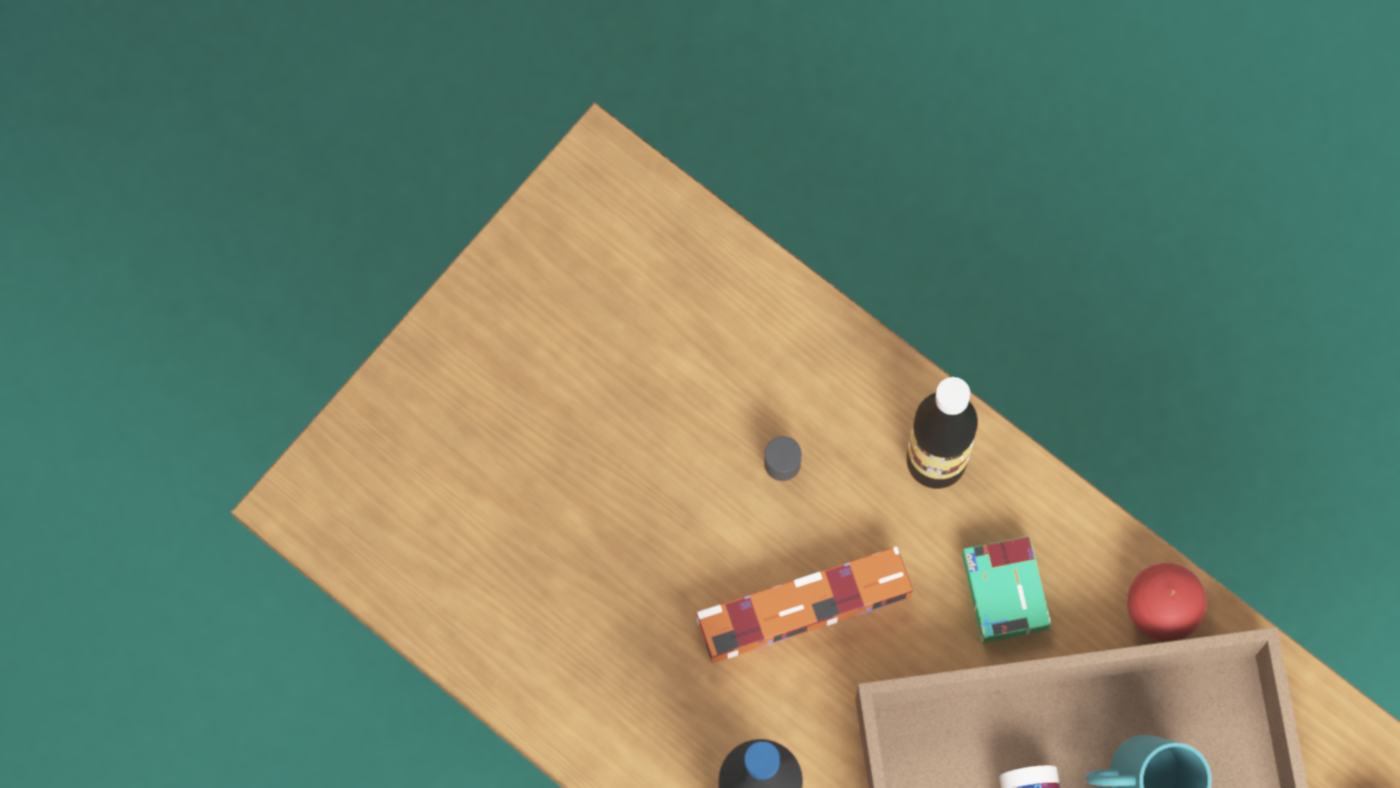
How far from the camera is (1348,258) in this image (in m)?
3.90

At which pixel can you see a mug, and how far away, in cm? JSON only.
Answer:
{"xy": [1154, 765], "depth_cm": 296.1}

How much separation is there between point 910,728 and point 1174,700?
0.839ft

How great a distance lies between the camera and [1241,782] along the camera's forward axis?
117.19 inches

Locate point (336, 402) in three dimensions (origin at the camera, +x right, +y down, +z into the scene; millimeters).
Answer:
(-361, 8, 3093)

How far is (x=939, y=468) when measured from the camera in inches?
117.68

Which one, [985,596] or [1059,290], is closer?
[985,596]

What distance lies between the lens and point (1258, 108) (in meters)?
3.95

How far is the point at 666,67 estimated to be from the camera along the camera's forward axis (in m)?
3.97

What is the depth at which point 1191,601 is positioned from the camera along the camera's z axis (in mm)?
2963

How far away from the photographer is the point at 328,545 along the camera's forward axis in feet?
10.01

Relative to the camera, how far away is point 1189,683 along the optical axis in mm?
3004

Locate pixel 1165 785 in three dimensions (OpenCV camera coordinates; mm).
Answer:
(442, 372, 2963)

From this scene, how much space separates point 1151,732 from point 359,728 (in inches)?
44.35

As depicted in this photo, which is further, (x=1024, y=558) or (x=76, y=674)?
(x=76, y=674)

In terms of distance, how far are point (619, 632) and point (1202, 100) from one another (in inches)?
52.00

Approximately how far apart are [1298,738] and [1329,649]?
0.86 meters

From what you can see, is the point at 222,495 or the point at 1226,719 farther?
the point at 222,495
